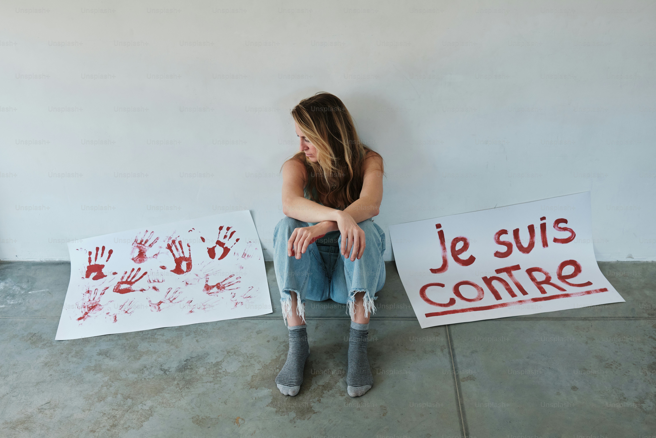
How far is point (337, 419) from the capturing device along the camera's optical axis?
52.8 inches

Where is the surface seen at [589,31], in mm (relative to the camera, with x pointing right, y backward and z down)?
(1132, -1807, -811)

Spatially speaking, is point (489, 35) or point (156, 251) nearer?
point (489, 35)

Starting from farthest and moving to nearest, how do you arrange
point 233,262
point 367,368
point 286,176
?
point 233,262 → point 286,176 → point 367,368

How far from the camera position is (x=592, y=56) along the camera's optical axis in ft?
6.05

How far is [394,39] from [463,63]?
33 centimetres

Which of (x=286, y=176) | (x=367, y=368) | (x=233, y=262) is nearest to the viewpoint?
(x=367, y=368)

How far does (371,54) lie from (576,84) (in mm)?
942

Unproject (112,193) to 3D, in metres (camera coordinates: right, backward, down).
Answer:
(-1.12, -2.16, -0.13)

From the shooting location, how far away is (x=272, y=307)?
192 centimetres

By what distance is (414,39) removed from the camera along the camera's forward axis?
1828 mm

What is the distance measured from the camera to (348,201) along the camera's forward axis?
1.86 meters

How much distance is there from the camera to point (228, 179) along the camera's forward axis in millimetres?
2113

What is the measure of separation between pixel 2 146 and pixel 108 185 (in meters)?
0.54

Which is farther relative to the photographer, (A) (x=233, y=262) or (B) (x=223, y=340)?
(A) (x=233, y=262)

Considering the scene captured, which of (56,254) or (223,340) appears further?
(56,254)

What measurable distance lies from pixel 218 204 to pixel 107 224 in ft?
2.03

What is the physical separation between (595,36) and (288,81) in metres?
1.36

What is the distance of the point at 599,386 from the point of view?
1.43m

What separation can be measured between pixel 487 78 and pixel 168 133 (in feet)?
4.99

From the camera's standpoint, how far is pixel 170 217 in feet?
7.22

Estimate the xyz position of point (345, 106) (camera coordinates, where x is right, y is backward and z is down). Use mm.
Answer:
(78, -1892, -511)

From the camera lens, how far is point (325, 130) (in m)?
1.74
